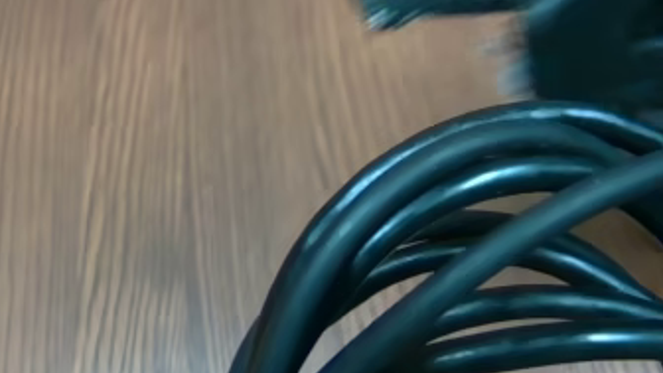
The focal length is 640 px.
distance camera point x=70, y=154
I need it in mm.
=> approx. 460 mm
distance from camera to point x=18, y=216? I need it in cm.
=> approx. 43.7 cm
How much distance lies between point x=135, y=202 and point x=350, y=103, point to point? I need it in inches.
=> approx. 6.6 in
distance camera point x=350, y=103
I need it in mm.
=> approx. 467 mm
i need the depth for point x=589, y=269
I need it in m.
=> approx. 0.106 m
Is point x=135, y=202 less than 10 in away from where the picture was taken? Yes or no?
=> no
